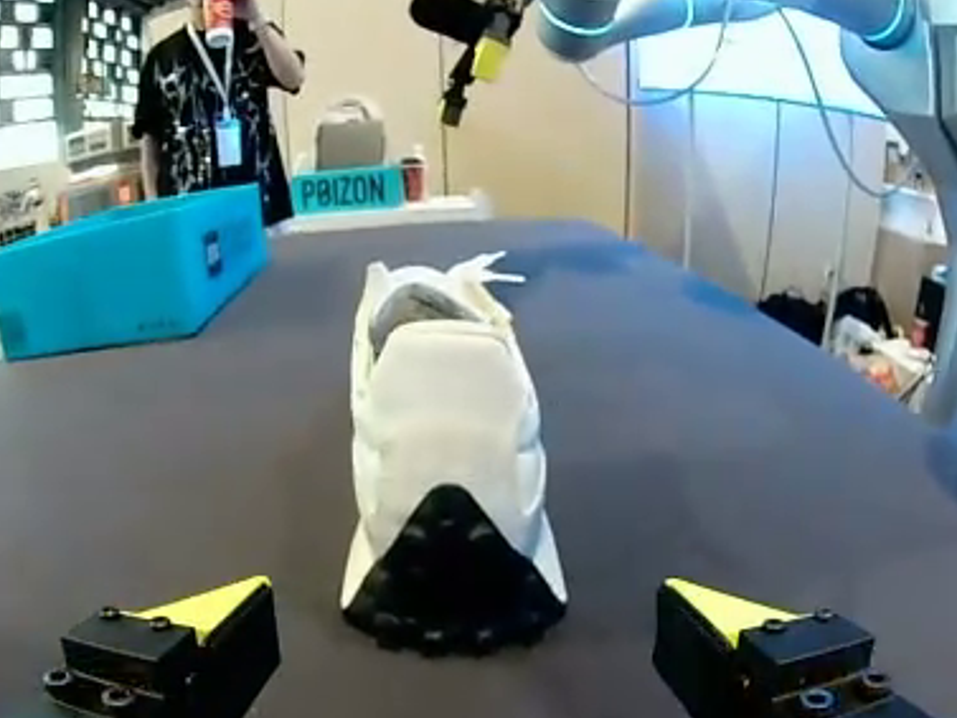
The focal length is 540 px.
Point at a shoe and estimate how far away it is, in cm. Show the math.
Position in the image: (455, 556)
Opposite edges: (355, 465), (542, 449)
Apparent size = sqrt((542 - 355)**2 + (465 - 449)**2) = 188 px
Physical size ~ 6.1 cm
Distance = focal length * physical size / apparent size = 540 * 6.1 / 188 = 17.5 cm
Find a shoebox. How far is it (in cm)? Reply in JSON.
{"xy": [138, 272], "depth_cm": 48.6}
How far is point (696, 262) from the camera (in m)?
2.37
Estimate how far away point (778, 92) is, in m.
1.50
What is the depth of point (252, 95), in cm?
124.9
